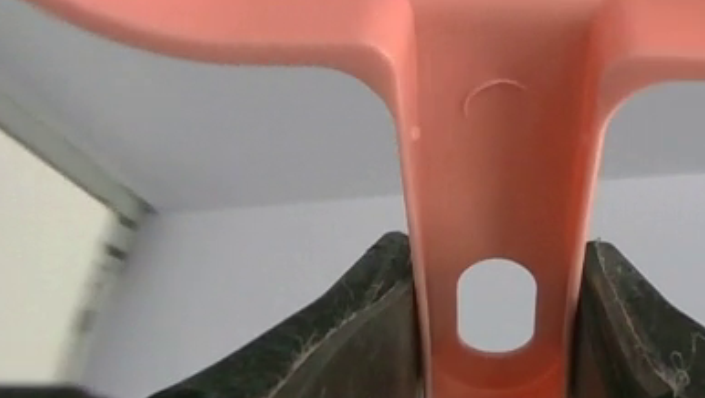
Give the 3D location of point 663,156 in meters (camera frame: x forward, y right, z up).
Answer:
(0.543, 0.224, 0.030)

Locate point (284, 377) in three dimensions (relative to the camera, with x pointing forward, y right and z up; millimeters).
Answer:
(82, -6, -17)

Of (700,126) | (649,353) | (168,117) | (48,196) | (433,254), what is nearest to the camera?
(649,353)

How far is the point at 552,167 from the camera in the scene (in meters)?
0.10

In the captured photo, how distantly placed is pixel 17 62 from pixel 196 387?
545 millimetres

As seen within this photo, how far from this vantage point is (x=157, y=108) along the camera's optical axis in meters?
0.60

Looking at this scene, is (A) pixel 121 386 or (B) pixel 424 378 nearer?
(B) pixel 424 378

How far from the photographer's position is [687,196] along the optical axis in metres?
0.55

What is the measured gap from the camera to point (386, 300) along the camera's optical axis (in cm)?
10.5

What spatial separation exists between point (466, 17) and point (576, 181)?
0.087 feet

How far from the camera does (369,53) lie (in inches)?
3.67

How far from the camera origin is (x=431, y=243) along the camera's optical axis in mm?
115

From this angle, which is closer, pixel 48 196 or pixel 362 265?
pixel 362 265

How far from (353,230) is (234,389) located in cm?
59.4

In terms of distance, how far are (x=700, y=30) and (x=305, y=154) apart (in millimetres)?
543

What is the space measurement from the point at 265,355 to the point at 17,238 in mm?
583

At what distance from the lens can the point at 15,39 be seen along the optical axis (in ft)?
1.81

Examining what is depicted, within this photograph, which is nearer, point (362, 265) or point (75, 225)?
point (362, 265)

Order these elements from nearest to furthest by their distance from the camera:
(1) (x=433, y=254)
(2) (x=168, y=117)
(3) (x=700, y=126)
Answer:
(1) (x=433, y=254) < (3) (x=700, y=126) < (2) (x=168, y=117)

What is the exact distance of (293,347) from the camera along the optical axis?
0.09 meters

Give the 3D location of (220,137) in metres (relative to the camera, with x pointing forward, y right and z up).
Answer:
(0.622, -0.096, 0.047)

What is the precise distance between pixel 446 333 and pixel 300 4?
0.06 meters

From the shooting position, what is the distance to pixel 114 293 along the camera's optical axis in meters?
0.73
